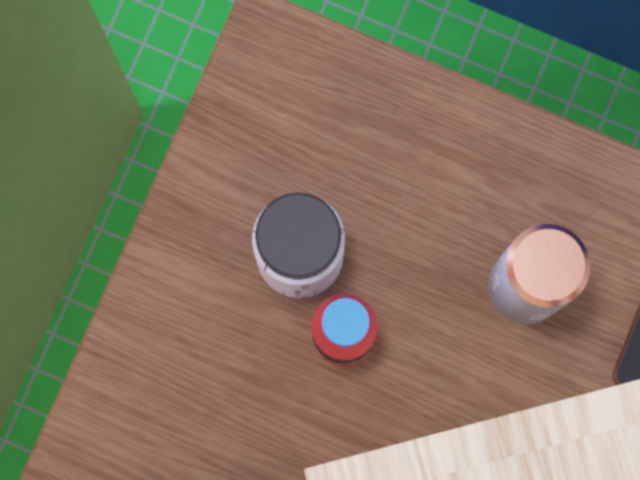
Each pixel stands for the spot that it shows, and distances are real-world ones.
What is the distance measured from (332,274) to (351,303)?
0.048m

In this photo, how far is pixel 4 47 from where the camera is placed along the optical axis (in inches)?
56.37

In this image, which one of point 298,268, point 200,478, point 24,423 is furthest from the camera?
point 24,423

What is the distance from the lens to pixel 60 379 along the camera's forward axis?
211.6cm

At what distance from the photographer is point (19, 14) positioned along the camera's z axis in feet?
4.706

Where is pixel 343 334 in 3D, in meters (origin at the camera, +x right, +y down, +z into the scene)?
(0.015, 0.061, 1.158)

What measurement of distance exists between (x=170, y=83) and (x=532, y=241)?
109.0 centimetres

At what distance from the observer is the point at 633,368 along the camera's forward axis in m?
1.251

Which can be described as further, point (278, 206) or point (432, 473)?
point (278, 206)

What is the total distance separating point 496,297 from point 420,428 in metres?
0.108

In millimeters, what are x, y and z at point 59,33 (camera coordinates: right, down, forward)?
(-229, -182, 1587)

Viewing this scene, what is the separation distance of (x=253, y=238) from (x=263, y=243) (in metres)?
0.021

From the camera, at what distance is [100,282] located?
2.131 meters

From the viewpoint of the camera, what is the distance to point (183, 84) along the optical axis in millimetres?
2162

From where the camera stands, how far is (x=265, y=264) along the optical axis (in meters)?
1.173

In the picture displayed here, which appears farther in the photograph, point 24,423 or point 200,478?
point 24,423

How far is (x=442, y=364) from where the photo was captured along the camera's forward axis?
4.131 ft

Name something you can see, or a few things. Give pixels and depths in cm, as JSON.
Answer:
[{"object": "bottle", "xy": [344, 329], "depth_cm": 115.9}, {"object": "can", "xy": [539, 274], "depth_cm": 113.3}]
